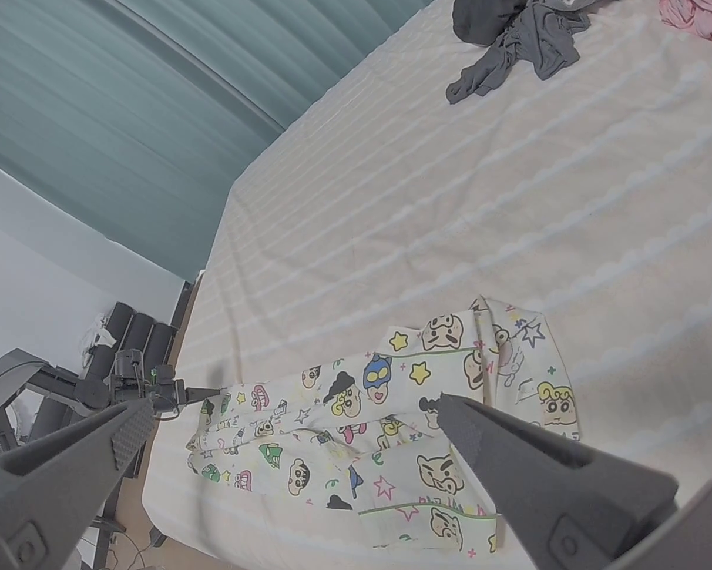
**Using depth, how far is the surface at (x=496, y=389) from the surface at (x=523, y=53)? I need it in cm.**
Looks like 55.9 cm.

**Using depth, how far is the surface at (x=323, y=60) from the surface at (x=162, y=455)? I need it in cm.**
Looks like 171.0 cm.

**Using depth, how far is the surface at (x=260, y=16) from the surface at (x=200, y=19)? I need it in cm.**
Looks like 29.2 cm.

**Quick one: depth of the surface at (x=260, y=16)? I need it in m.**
Somewhere near 1.027 m.

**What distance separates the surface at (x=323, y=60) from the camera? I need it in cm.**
125.3 cm, roughly.

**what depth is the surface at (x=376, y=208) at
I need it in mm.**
The depth is 566 mm.

